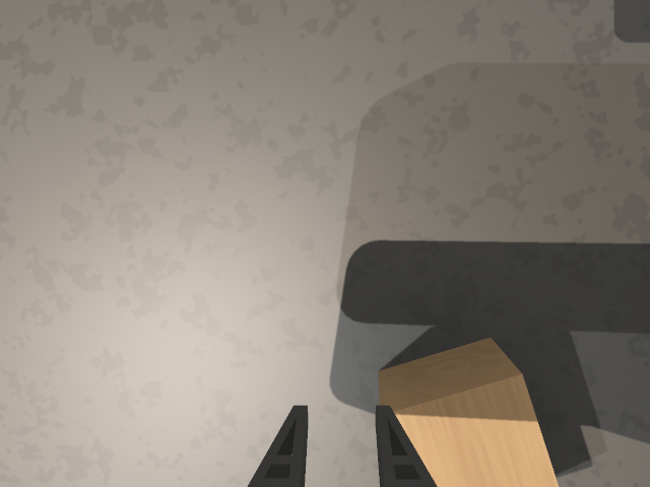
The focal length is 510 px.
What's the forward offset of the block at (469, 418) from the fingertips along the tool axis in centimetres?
1.9 centimetres

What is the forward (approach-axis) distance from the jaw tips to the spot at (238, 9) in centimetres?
11.1 centimetres

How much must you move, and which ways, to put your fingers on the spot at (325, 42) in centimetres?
0.7 centimetres to the left, 8.4 centimetres up, 10.5 centimetres forward

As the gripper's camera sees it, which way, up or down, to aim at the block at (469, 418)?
down

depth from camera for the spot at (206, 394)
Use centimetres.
21.0 centimetres

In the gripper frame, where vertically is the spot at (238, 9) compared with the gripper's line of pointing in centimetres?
9.5 centimetres up

